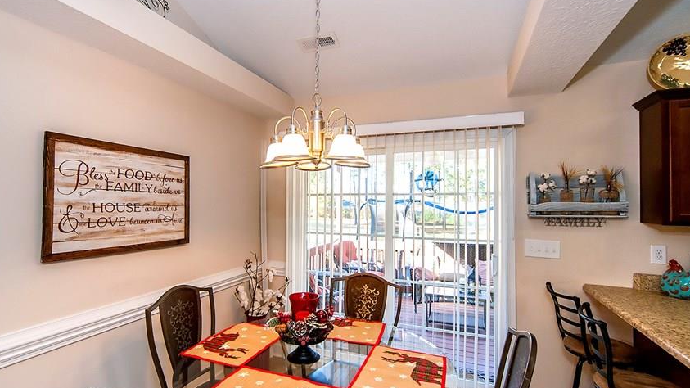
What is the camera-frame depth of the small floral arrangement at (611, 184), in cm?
218.1
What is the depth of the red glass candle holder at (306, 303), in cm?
157.0
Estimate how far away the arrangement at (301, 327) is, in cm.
157.7
